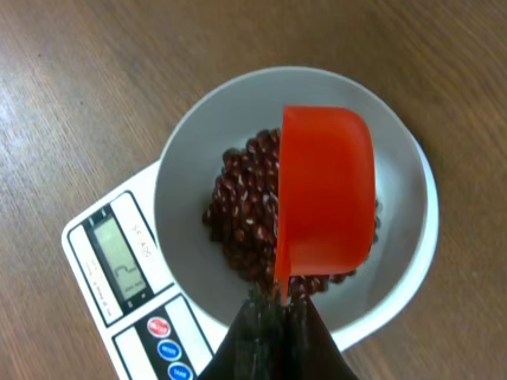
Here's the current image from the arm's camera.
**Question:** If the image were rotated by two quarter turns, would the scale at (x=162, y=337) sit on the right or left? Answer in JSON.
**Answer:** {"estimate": "right"}

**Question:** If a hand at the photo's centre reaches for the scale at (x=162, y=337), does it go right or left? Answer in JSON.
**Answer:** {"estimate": "left"}

